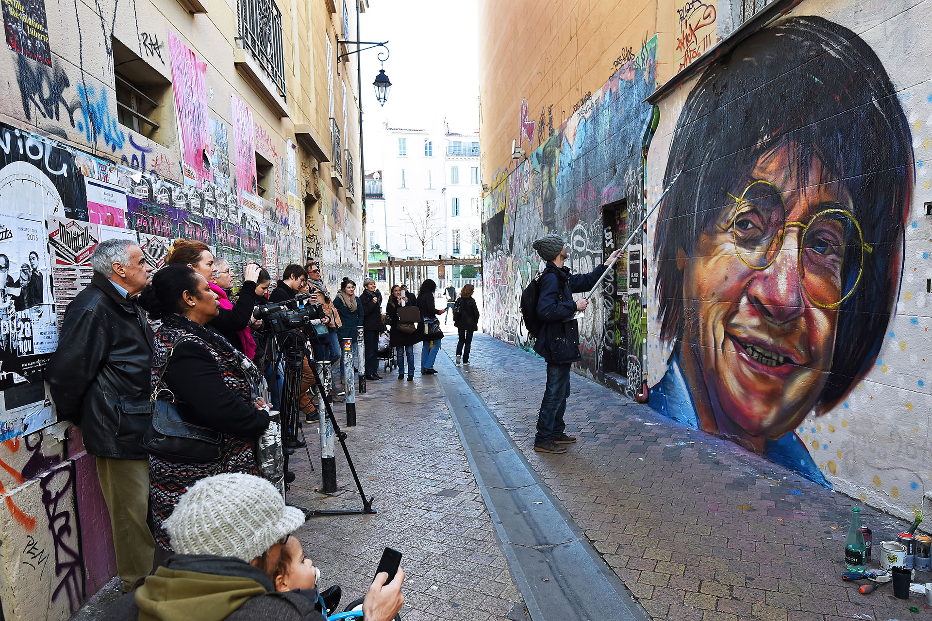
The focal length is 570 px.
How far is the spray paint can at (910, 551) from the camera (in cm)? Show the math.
Edges: (906, 532), (907, 568)
Actual size ≈ 18.8 cm
Size in pixels = √((907 − 906)² + (568 − 532)²) = 36 px
Distance = focal length × actual size / size in pixels = 570 × 18.8 / 36 = 297.7 cm
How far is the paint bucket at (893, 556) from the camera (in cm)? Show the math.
Edges: (890, 540), (890, 571)
Actual size ≈ 15.5 cm
Size in pixels = 571 − 540 = 31 px
Distance = focal length × actual size / size in pixels = 570 × 15.5 / 31 = 285.0 cm
